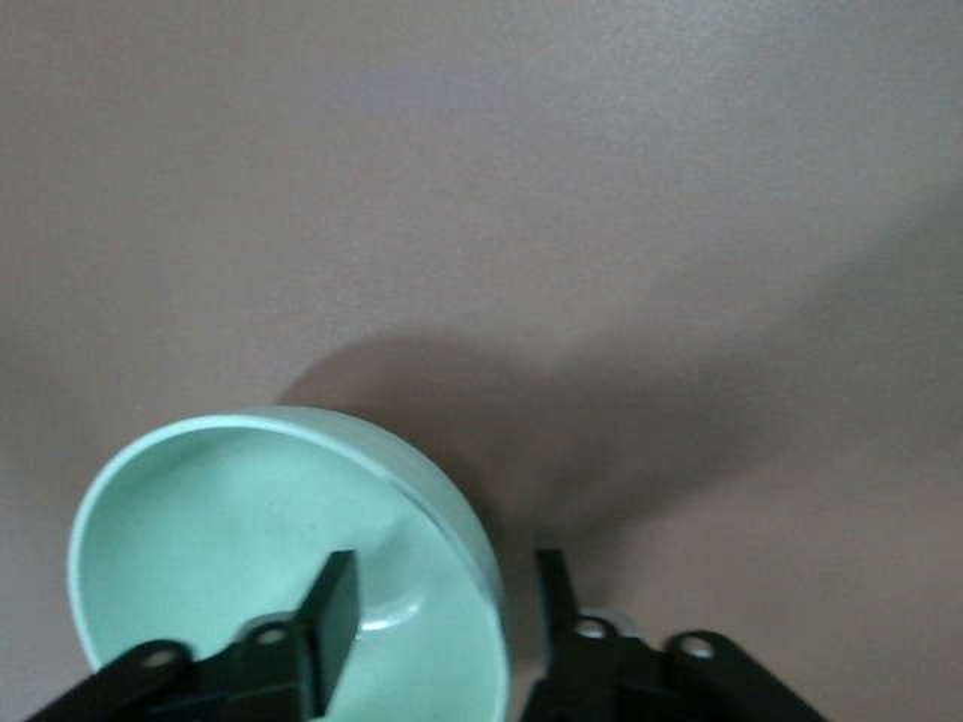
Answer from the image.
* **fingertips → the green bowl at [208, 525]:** 8.2 centimeters
